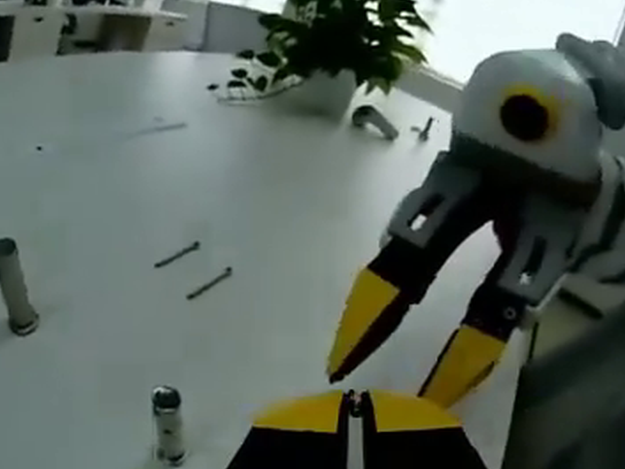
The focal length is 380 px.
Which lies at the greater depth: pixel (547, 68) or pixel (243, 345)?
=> Pixel (243, 345) is further.
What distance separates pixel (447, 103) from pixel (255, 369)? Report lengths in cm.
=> 243.7 centimeters or so.
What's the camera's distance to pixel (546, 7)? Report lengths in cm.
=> Looks like 170.8 centimeters.
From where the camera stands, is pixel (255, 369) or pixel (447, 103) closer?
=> Pixel (255, 369), I think.
